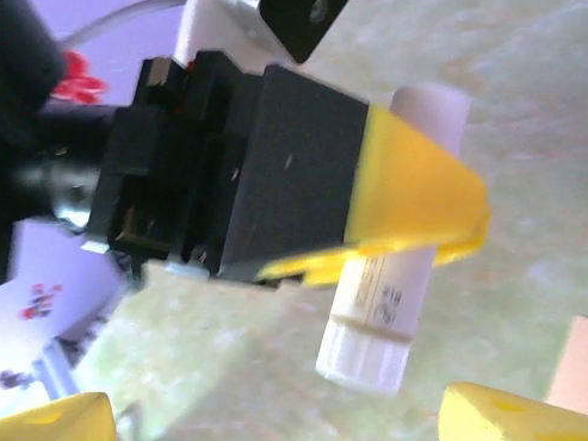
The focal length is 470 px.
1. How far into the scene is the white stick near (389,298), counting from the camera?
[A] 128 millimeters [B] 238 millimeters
[A]
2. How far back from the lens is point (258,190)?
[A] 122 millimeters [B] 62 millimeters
[A]
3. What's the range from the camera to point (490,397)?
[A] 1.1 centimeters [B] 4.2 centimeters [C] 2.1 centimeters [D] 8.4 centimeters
[D]
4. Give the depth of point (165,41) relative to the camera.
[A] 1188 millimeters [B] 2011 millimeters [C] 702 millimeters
[C]
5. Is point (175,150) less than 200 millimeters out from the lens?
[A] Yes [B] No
[A]
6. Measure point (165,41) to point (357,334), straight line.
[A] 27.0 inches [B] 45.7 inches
[A]
